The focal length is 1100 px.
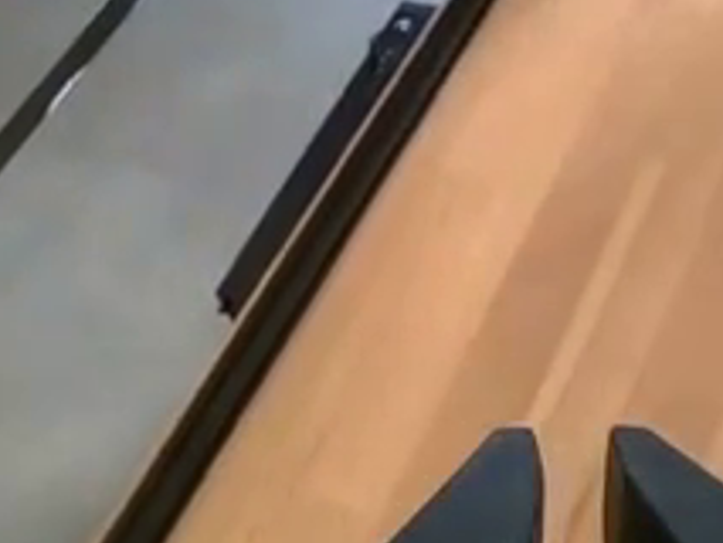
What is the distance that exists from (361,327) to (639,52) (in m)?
0.259

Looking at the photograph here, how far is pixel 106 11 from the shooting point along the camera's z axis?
2.275 metres

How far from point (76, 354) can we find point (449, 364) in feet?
4.141

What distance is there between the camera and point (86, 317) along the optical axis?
179.8 centimetres

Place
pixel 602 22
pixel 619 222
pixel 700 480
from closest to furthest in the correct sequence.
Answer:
pixel 700 480, pixel 619 222, pixel 602 22

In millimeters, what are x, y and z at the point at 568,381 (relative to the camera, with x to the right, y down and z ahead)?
(109, 58, 566)

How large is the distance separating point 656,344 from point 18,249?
5.077 feet

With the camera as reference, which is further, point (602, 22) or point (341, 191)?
point (602, 22)

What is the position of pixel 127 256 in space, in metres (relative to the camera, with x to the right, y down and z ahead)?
(-0.381, -0.025, 1.853)

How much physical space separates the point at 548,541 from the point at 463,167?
24.9 centimetres

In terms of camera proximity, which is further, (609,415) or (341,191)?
(341,191)

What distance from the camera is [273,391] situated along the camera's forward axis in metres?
0.610

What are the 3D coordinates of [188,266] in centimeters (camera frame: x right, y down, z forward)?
(-27.5, -0.8, 181.0)

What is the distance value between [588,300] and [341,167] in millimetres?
177

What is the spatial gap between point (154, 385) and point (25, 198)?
0.521 meters

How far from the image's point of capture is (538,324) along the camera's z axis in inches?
23.33

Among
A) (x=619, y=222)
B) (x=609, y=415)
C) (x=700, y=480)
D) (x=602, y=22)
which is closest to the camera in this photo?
(x=700, y=480)

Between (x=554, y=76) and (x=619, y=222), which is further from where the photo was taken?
(x=554, y=76)

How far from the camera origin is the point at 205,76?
2.083 meters

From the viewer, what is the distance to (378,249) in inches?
25.64

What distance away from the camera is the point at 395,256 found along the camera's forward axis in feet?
2.115

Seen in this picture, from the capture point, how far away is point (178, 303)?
1.765 m

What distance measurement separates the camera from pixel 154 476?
1.903 feet
